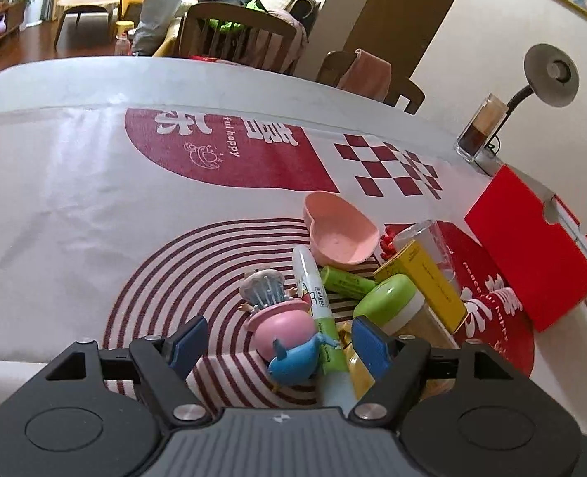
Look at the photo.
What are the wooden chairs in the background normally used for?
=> They are normally used for sitting on.
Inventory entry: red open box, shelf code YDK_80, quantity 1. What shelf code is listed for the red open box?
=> YDK_80
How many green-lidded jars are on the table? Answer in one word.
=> One
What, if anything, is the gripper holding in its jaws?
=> The gripper does not appear to be holding anything.
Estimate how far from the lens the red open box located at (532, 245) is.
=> 307 mm
